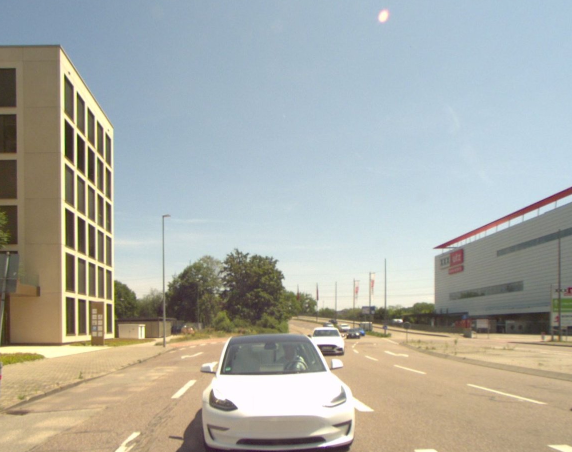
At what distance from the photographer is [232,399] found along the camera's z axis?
5.20m

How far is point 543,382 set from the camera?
1269 centimetres

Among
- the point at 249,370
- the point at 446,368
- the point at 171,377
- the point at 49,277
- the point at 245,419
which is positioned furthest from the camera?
the point at 49,277

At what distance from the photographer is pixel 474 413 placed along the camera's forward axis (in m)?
8.18

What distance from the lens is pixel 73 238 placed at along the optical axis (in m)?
36.8

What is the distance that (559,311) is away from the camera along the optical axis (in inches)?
1911

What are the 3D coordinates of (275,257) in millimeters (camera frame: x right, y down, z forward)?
(-2190, 5817, 81020)

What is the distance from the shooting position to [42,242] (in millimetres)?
33896

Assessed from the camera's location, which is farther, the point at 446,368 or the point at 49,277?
the point at 49,277

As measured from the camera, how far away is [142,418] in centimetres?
791

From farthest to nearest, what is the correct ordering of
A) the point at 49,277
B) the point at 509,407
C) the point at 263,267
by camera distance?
the point at 263,267
the point at 49,277
the point at 509,407

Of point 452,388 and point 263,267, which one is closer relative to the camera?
point 452,388

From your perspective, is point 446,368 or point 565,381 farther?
point 446,368

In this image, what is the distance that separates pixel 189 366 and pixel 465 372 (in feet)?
35.1

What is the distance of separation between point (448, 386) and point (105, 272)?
39742mm

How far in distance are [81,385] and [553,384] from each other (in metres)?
13.4

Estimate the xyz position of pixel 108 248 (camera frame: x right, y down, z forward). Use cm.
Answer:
(-1835, 223, 4567)

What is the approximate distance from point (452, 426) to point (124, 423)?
5678mm

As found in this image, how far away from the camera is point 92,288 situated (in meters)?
40.3

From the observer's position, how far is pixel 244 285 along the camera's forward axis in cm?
7778

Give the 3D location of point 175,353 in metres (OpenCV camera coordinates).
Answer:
(-7.02, 7.95, 27.22)

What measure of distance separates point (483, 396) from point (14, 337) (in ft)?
111

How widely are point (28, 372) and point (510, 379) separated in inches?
654
